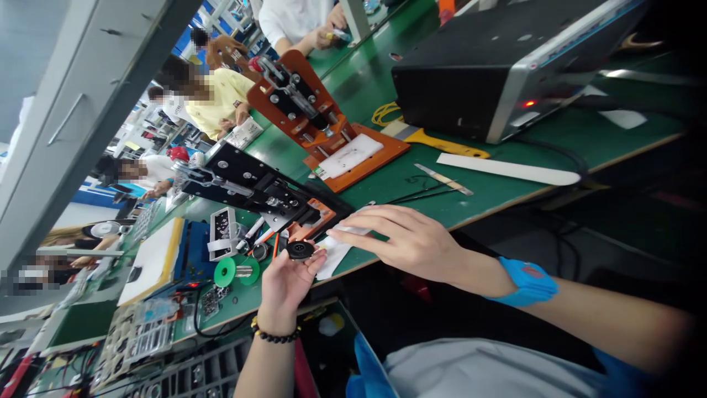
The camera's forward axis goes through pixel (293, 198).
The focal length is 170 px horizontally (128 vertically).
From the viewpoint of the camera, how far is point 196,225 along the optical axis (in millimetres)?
542

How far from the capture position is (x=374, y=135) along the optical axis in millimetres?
349

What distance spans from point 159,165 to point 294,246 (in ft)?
4.09

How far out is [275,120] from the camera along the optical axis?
11.28 inches

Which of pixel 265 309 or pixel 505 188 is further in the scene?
pixel 265 309

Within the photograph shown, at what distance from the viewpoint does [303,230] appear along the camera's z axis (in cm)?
33.6

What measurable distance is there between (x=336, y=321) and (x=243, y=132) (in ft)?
4.04

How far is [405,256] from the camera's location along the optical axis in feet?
0.56

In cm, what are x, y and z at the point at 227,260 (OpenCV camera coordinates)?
(-14.3, 17.8, 37.3)

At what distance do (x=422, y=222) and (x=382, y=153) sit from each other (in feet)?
0.65

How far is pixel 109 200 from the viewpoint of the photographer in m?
3.54

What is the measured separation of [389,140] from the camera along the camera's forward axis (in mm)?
324

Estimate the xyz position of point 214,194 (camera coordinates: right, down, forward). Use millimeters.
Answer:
(-123, -9, 268)

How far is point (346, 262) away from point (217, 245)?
1.127 feet

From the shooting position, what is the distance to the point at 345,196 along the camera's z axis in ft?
1.13

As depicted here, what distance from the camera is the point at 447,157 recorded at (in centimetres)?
25.7

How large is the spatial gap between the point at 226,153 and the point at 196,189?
0.273 feet

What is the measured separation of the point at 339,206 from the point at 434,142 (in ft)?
0.67

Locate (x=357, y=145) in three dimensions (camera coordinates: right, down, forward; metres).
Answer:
(0.129, -0.141, 0.348)
